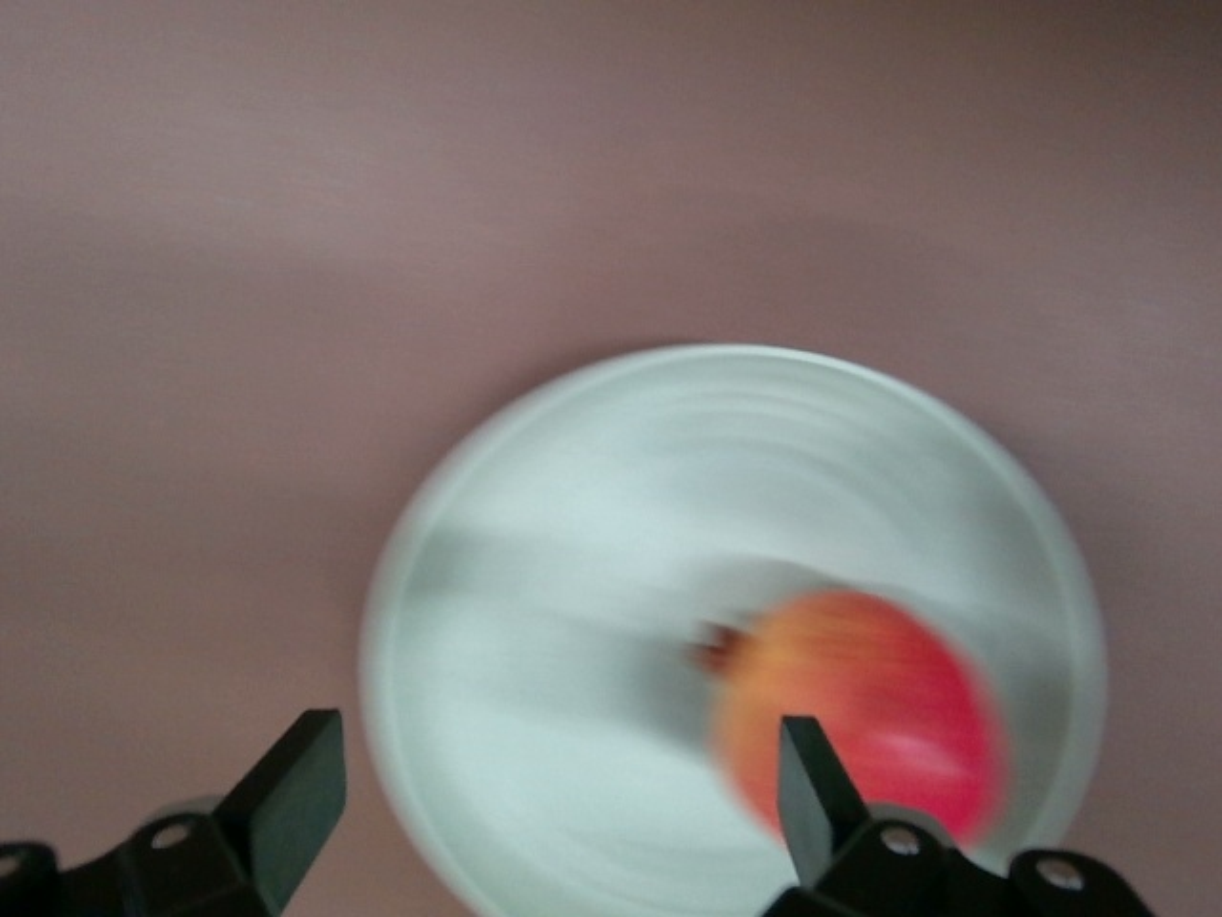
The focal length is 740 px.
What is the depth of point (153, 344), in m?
0.25
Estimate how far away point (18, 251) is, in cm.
24.5
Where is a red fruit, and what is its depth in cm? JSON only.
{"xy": [865, 715], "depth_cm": 18.5}
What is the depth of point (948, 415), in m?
0.21
